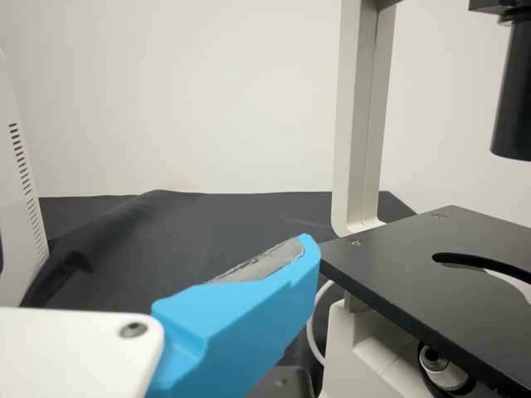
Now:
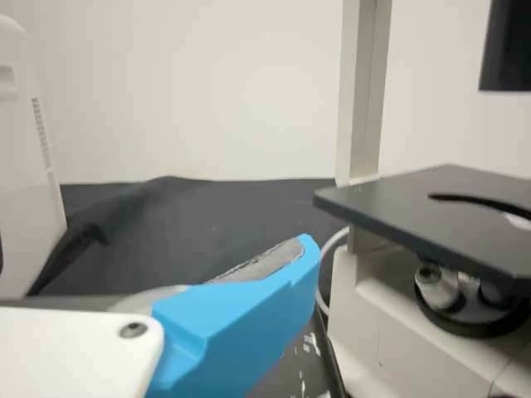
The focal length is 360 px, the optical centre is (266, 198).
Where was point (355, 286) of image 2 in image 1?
[353, 347]
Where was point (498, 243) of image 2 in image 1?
[515, 338]
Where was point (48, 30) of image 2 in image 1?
[34, 39]
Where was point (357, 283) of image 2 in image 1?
[355, 343]
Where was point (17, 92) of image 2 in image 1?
out of view
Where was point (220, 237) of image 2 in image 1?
[211, 263]
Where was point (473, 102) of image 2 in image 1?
[472, 116]
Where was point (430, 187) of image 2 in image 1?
[433, 244]
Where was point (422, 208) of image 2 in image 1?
[426, 275]
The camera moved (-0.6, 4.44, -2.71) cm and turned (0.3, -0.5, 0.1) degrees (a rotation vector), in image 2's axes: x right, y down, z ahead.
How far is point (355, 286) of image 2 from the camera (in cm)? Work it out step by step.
In image 1: (353, 347)
Lens distortion: small
Corrected for the turn = (353, 347) rotated by (-0.3, 0.5, -0.1) degrees = (357, 349)
Parallax in y = 349 - 286 = 63 px
Pixels from centre = 349 - 198 = 151 px
Depth = (focal length * move down - pixels from centre * move ahead) / parallax = (360 * 4.44 - 151 * (-2.71)) / 63 = (1598.4 - (-409.21)) / 63 = 2007.61 / 63 = 31.9 cm
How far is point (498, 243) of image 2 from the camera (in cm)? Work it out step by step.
In image 1: (515, 338)
Lens distortion: small
Corrected for the turn = (515, 338) rotated by (-0.3, 0.5, -0.1) degrees = (520, 341)
Parallax in y = 341 - 243 = 98 px
Pixels from centre = 341 - 198 = 143 px
Depth = (focal length * move down - pixels from centre * move ahead) / parallax = (360 * 4.44 - 143 * (-2.71)) / 98 = (1598.4 - (-387.53)) / 98 = 1985.93 / 98 = 20.3 cm
